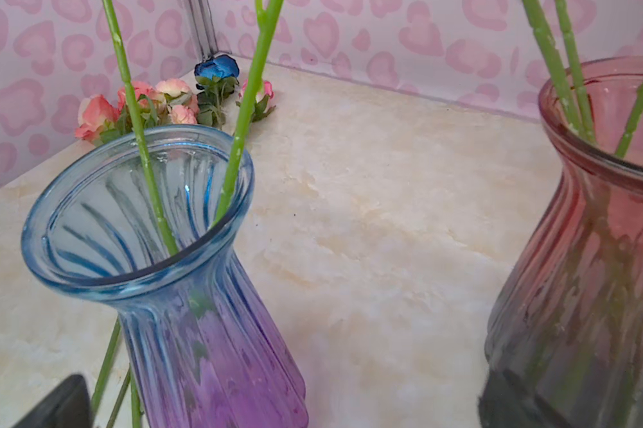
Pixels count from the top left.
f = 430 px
Input: Where is the vase at (222, 387) left-right relative to the gripper fingers, and how far in m?
Output: left 0.033 metres
Input: Tool tip moves 0.1 metres along its heading. Still short of the vase at (222, 387) afterwards?
Output: no
